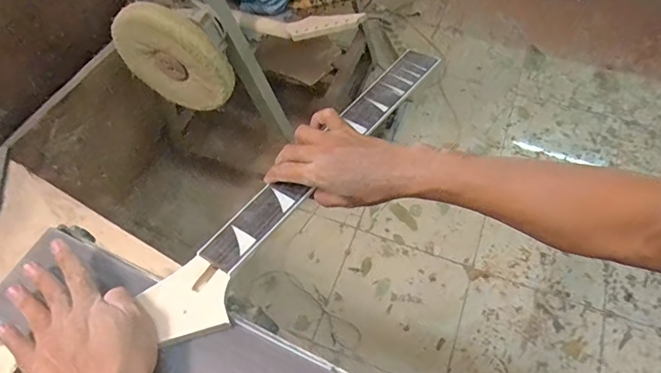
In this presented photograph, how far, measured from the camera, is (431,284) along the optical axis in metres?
1.437

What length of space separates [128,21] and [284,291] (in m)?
0.893

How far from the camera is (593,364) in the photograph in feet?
4.166

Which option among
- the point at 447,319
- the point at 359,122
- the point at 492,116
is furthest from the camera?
the point at 492,116

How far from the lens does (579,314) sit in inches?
52.51

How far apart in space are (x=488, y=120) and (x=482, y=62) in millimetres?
292

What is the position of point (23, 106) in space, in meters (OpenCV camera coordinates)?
(-0.719, -0.187, 1.060)

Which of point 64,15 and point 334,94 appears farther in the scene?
point 334,94

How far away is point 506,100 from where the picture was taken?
1.749 m

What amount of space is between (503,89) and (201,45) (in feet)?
4.257

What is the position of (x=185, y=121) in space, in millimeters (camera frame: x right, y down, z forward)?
(-512, -228, 1604)

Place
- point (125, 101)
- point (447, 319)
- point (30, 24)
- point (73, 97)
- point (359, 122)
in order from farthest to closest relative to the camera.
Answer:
point (125, 101) → point (447, 319) → point (73, 97) → point (30, 24) → point (359, 122)

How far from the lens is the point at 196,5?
974mm

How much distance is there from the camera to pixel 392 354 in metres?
1.335

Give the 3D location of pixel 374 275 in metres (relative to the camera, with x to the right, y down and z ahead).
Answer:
(0.141, 0.284, 1.457)

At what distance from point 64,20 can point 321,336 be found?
3.534 ft

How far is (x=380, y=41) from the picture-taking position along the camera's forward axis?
6.256ft

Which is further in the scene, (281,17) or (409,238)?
(409,238)

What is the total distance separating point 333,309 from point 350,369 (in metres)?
0.181

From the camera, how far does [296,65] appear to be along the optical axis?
165.9cm

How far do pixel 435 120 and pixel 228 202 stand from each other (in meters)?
0.844

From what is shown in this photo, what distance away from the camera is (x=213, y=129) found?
5.370ft

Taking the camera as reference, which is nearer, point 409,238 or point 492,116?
point 409,238
